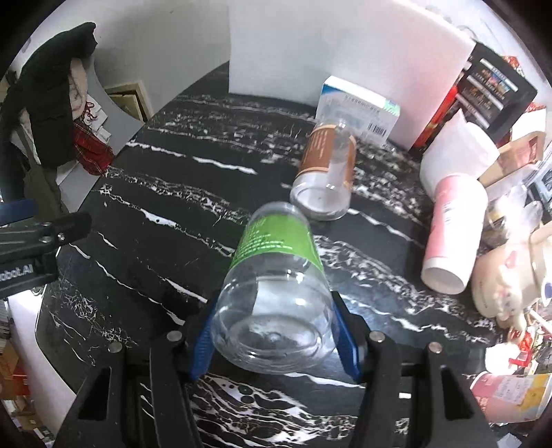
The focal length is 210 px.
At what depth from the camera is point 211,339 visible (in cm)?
8.4

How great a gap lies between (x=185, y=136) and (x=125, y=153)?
109mm

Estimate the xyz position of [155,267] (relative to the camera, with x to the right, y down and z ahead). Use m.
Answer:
(-0.128, 0.033, 0.202)

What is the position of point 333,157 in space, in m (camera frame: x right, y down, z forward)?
(0.058, -0.079, 0.195)

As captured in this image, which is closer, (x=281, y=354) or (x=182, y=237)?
(x=281, y=354)

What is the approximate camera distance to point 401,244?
231mm

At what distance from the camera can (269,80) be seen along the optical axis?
0.981 ft

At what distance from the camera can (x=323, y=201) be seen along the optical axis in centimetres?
20.1

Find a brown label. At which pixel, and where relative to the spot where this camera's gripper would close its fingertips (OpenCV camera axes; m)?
(319, 150), offset (0.044, -0.125, 0.072)

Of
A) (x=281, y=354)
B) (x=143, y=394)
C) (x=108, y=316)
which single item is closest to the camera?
(x=281, y=354)

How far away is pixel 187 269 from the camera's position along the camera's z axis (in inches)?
8.05

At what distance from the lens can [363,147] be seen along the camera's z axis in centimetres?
29.4

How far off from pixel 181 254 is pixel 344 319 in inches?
7.12

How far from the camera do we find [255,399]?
0.158m

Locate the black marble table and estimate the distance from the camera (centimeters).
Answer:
(165, 192), 23.9 centimeters

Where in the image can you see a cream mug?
[503, 275]

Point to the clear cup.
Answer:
(276, 285)

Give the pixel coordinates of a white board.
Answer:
(345, 52)

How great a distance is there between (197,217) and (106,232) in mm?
133

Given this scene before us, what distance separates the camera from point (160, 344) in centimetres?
6.6

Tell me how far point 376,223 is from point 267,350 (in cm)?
21.6

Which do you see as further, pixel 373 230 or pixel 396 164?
pixel 396 164
